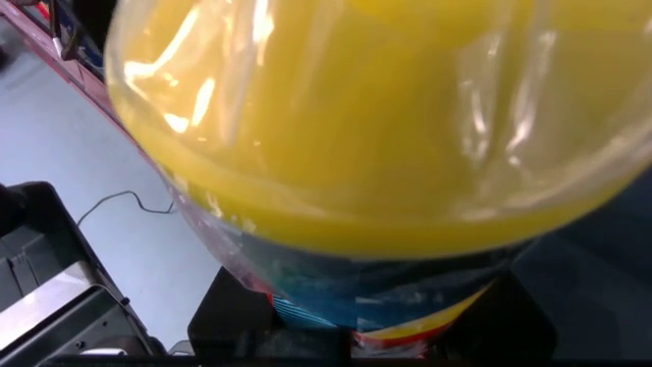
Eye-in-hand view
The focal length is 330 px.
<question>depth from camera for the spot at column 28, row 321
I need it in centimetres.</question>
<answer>43.9 cm</answer>
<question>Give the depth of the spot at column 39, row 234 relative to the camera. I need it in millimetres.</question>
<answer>509 mm</answer>
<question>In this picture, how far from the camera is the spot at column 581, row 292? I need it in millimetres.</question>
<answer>237 mm</answer>
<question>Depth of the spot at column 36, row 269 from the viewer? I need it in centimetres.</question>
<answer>48.0 cm</answer>
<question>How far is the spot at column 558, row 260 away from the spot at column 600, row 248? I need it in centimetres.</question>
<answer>3.3 cm</answer>
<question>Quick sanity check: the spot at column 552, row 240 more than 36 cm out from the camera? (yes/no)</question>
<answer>No</answer>
